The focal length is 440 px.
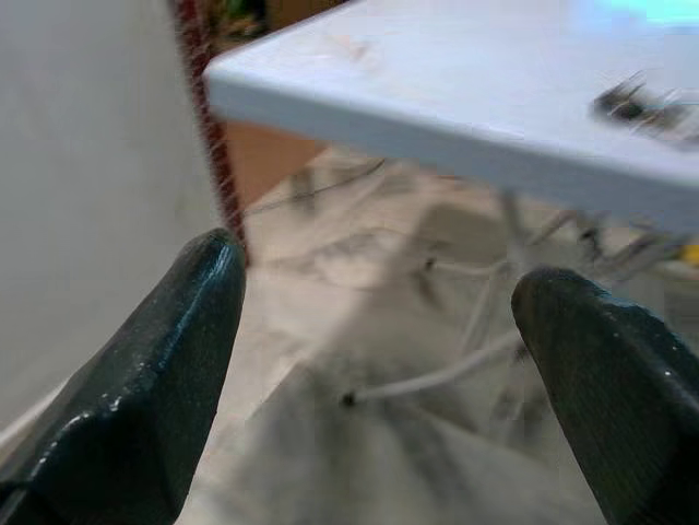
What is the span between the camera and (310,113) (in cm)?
38.4

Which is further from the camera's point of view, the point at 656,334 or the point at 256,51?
the point at 256,51

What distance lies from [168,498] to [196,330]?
26mm

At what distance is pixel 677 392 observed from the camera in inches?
2.39

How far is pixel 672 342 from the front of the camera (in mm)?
67

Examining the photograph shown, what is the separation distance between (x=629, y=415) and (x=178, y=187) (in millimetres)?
1019

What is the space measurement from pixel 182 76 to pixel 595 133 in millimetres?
838

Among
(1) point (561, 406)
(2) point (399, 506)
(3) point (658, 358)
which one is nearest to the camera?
(3) point (658, 358)

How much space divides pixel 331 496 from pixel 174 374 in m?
0.873

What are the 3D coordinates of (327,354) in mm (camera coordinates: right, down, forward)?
(-58, 227, 1045)

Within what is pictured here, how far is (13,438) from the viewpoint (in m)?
0.835

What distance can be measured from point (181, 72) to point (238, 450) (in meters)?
0.772

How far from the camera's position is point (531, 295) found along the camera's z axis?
99 millimetres

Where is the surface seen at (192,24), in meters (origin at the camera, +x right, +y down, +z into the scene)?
(-0.313, -0.459, 0.863)

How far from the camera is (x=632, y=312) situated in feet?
0.243

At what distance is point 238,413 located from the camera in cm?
93.9

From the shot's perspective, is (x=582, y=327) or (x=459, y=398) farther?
(x=459, y=398)

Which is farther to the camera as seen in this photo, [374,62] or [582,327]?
[374,62]

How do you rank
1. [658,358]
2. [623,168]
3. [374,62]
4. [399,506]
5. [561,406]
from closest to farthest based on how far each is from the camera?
[658,358] → [561,406] → [623,168] → [374,62] → [399,506]

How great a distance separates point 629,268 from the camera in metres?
0.571

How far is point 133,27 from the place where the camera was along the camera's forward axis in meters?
0.811

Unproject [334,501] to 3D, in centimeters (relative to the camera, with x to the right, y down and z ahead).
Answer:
(-3.2, 45.1, 82.0)

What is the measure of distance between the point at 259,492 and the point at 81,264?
1.814 feet
